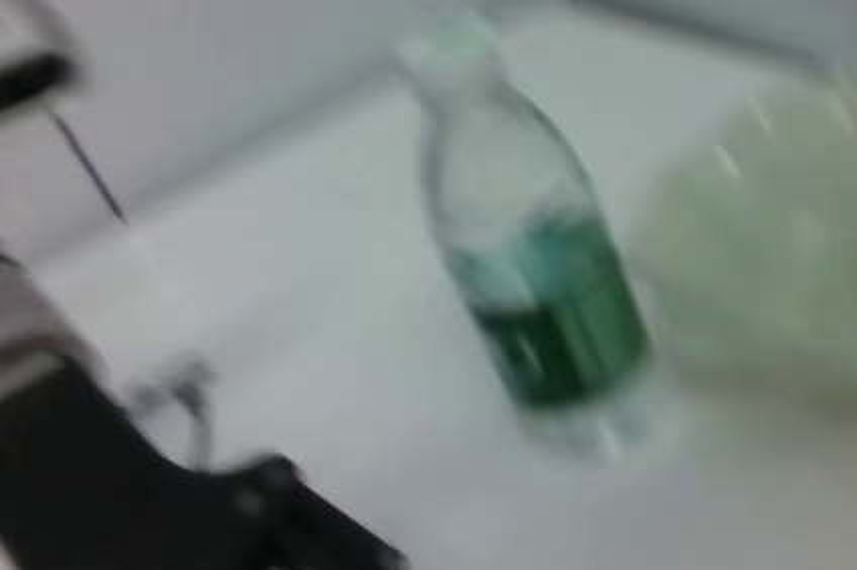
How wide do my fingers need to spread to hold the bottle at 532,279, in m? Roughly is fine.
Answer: Approximately 0.06 m
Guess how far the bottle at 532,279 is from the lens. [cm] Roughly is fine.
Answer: Approximately 43 cm
